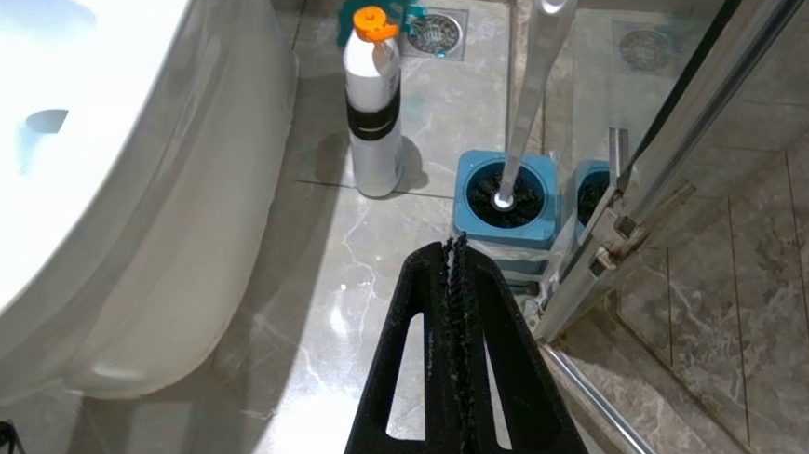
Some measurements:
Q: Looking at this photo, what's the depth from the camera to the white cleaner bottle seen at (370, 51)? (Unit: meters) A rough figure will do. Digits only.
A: 0.60
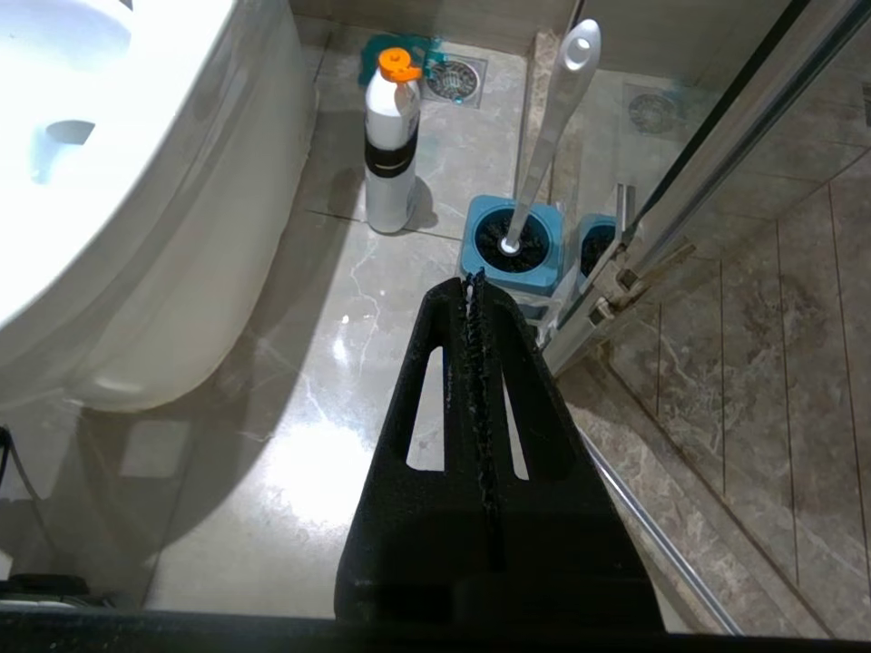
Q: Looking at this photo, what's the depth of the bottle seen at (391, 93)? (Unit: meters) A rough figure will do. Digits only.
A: 0.60
